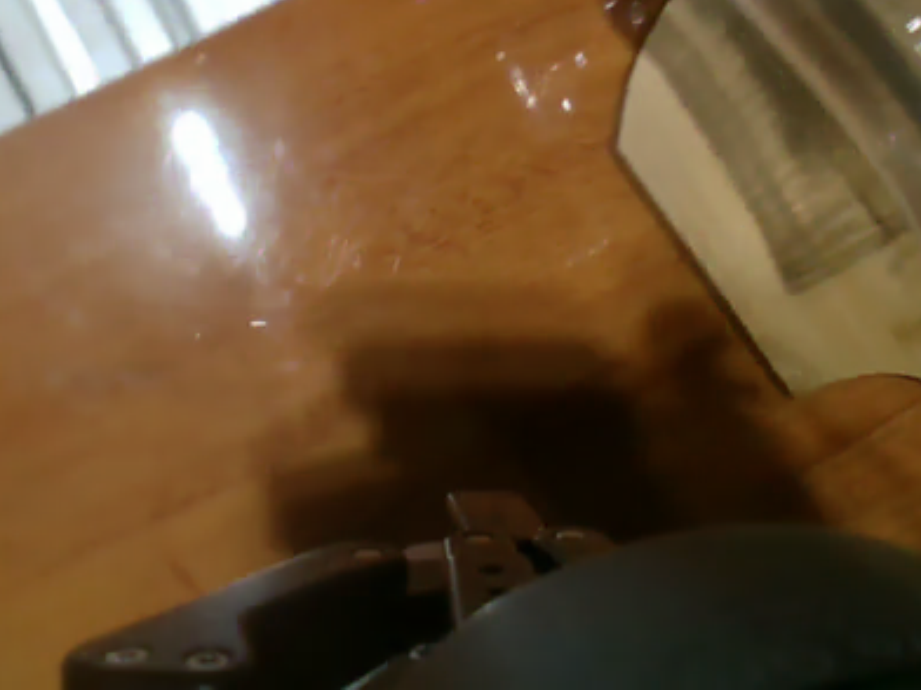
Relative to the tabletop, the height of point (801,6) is 117 mm.
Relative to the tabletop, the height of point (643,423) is 0 mm.
